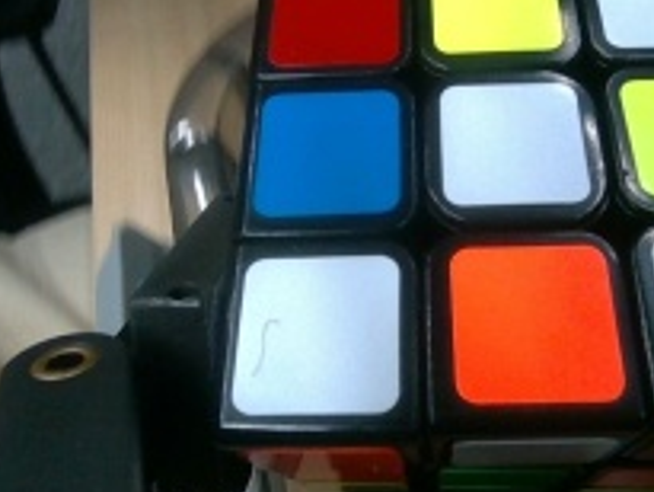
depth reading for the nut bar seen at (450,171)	Not in the image
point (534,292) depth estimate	7 cm
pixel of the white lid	No white lid visible
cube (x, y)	(534,190)
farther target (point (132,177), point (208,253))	Point (132,177)
